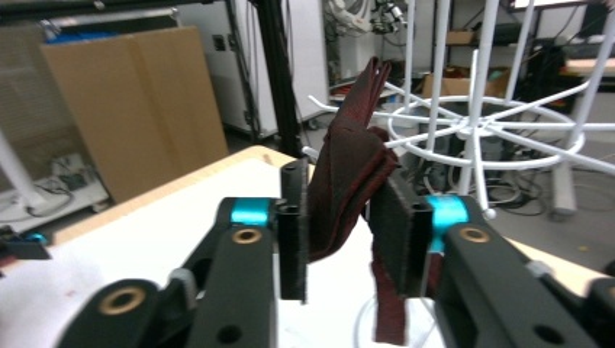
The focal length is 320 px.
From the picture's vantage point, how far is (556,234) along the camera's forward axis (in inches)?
53.53

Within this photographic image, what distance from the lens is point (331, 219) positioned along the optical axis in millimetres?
95

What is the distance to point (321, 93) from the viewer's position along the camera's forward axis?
2.65 m

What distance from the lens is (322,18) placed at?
2459 mm

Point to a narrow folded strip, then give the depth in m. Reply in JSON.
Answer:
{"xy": [354, 180], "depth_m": 0.089}

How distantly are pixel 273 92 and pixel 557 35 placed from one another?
2222mm

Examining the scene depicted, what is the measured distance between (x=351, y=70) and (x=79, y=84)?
2.40 meters

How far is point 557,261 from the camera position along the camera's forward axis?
1.197 ft

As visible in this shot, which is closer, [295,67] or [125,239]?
[125,239]

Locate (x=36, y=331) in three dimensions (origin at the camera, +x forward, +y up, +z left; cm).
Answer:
(34.2, -17.2, 29.4)

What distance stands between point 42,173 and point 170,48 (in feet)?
3.88

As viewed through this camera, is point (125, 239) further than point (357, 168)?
Yes

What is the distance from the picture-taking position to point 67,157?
206.5 cm

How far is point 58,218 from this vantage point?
169.6 cm

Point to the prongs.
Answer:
[508, 134]

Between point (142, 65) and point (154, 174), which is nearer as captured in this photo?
point (142, 65)

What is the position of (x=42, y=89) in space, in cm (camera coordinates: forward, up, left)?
(190.3, 51.3, 161.0)

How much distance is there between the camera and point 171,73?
6.014 ft

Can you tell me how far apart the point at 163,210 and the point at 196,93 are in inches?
63.31
